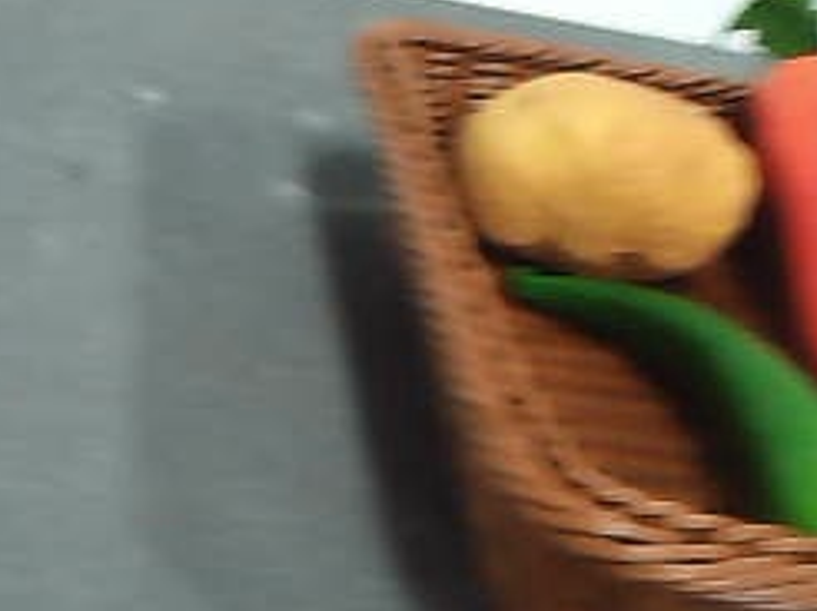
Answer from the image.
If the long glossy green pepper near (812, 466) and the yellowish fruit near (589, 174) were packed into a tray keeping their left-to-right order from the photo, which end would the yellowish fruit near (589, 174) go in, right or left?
left
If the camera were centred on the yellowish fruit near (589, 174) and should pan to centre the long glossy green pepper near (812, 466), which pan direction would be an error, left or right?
left
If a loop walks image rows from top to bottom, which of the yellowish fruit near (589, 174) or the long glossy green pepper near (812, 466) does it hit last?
the long glossy green pepper
